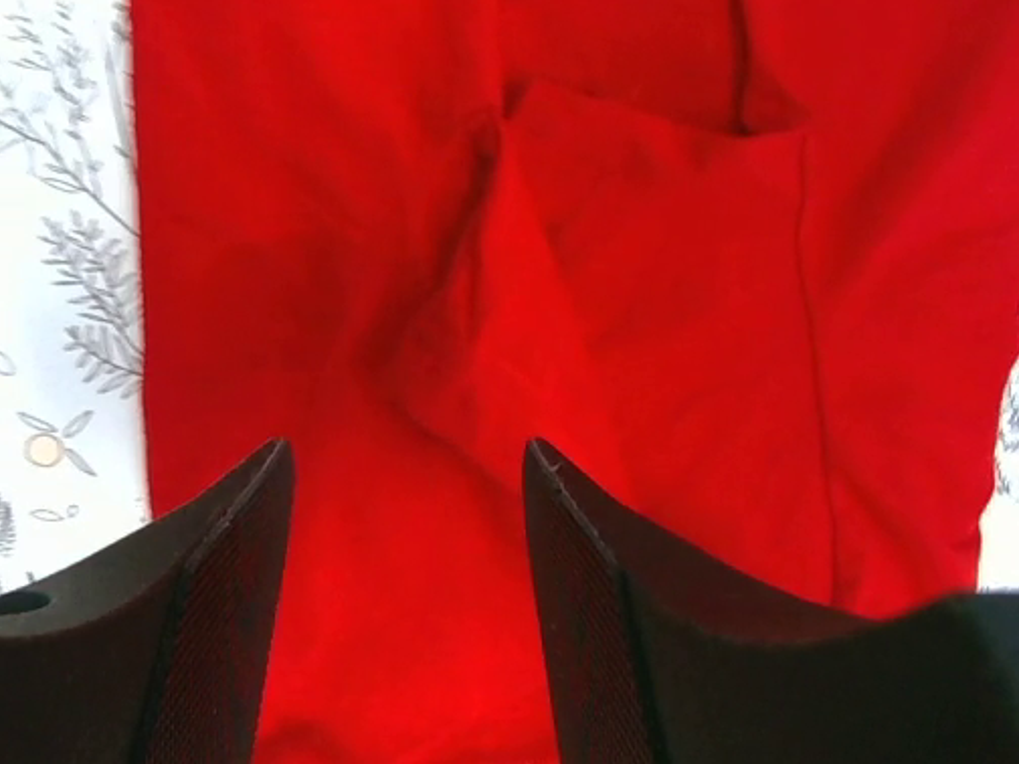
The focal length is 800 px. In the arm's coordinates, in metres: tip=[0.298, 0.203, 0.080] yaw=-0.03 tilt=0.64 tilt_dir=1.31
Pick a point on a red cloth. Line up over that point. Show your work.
Red cloth: pixel (639, 162)
Going straight down, the gripper lands at: (371, 374)
Gap right in the picture: about 0.064 m
Gap up in the picture: about 0.053 m
Picture right, in the arm's axes = (cos(yaw), sin(yaw)) = (cos(-0.03), sin(-0.03)) = (1.000, -0.030)
Picture up, in the arm's axes = (-sin(yaw), cos(yaw)) = (0.030, 1.000)
Move = gap right * picture right + gap up * picture up = 0.064 * (1.000, -0.030) + 0.053 * (0.030, 1.000) = (0.066, 0.051) m
Target = tip + move = (0.298, 0.203) + (0.066, 0.051) = (0.364, 0.254) m
Length of the move = sqrt(0.066^2 + 0.051^2) = 0.083 m
Lined up to begin with (within 0.02 m)? 0.083 >= 0.02, so no
